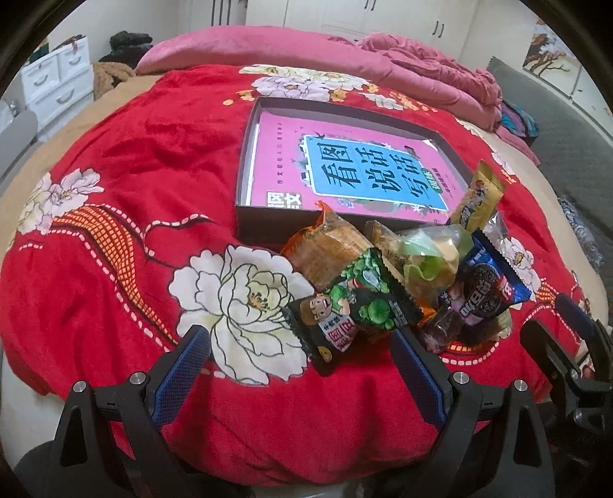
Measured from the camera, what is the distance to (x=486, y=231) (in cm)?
16.4

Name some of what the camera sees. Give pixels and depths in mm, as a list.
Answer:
- green pea packet [354,307]: 123 mm

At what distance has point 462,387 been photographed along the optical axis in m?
0.060

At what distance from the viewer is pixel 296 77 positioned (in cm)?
41.3

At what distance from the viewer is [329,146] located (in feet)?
0.870

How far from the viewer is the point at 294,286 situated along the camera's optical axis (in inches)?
6.13

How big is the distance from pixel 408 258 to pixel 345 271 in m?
0.037

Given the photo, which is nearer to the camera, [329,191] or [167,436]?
[167,436]

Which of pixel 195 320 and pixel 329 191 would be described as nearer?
pixel 195 320

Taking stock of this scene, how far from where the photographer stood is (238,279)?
0.154 m

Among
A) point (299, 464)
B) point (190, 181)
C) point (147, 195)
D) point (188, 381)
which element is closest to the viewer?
point (188, 381)

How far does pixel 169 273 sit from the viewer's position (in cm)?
13.6

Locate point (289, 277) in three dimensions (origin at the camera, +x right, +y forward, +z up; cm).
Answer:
(-0.8, 15.7, -1.0)

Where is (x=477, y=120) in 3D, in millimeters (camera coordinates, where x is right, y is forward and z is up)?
(755, 666, 615)

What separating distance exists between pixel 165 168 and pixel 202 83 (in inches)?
11.63

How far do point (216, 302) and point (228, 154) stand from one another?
166mm

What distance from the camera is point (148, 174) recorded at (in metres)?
0.207

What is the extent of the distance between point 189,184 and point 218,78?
353 millimetres
